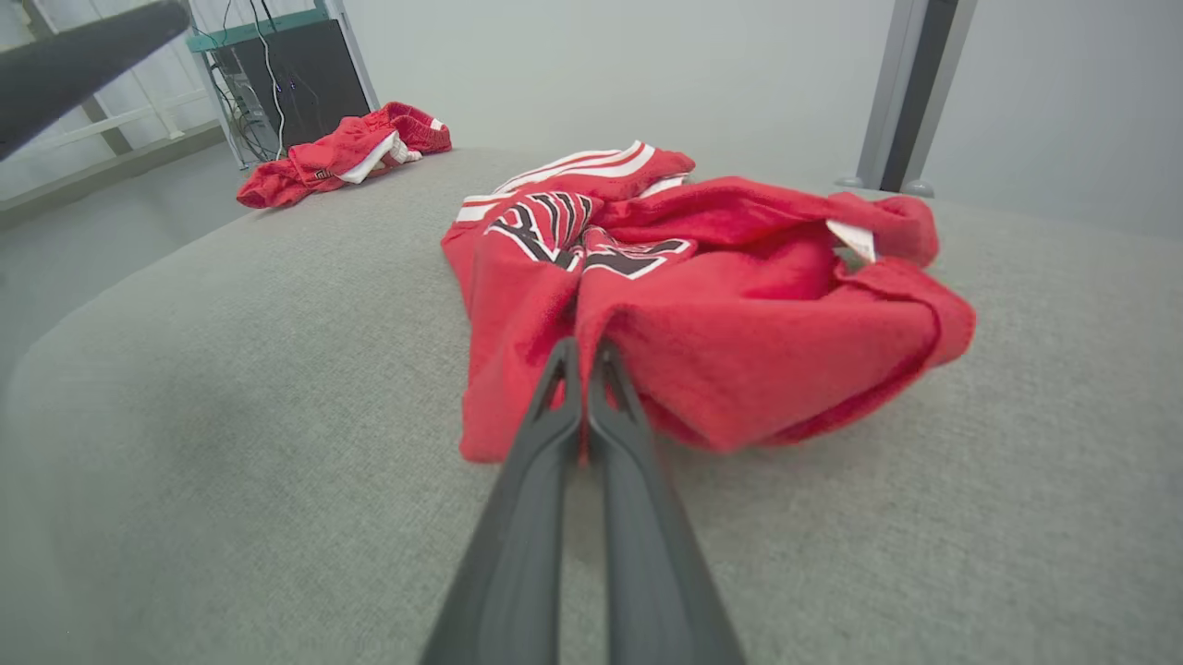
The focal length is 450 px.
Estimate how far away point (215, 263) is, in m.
0.377
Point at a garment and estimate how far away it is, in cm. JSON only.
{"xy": [770, 340], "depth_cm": 11.1}
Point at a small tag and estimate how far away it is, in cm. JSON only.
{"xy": [856, 236], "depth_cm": 19.2}
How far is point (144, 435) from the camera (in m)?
0.238
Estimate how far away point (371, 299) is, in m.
0.289
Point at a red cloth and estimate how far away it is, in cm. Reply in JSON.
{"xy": [285, 178], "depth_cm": 48.7}
